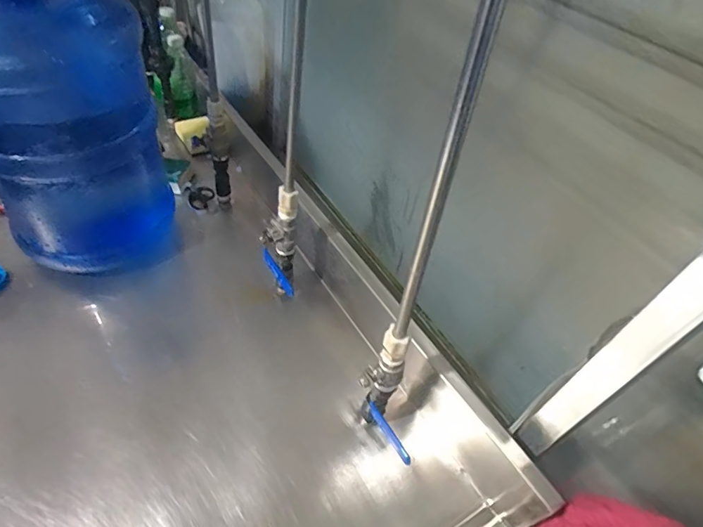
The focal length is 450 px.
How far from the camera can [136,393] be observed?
0.599m

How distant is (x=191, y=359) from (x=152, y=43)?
66.8cm

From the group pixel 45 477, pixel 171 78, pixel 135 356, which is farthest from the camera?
pixel 171 78

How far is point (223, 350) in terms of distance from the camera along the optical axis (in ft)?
2.213

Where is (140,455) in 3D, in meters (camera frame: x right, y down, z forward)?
(-0.260, 0.237, 0.537)

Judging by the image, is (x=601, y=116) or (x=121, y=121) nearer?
(x=121, y=121)

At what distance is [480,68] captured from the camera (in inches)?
10.13

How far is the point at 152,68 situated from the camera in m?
0.945

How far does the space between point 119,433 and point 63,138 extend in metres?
0.385

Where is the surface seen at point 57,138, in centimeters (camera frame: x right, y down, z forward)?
(-37.3, -15.9, 54.2)

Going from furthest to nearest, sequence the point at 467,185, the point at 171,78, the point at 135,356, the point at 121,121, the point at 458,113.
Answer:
the point at 171,78
the point at 467,185
the point at 135,356
the point at 121,121
the point at 458,113

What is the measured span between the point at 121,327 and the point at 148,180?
0.237 meters

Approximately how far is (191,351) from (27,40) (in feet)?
1.435

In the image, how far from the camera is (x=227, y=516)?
0.517 m

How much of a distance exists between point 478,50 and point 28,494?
618 mm

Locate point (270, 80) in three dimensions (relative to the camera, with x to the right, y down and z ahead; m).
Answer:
(-0.175, -0.390, 0.954)

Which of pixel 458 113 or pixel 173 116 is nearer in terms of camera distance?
pixel 458 113

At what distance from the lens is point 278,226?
622mm

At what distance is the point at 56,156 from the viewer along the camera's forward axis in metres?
0.553

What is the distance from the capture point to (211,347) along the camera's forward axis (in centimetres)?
67.3

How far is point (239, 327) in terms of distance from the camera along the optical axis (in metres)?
0.696

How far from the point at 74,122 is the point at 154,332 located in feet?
1.021

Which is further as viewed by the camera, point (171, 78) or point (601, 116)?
point (171, 78)
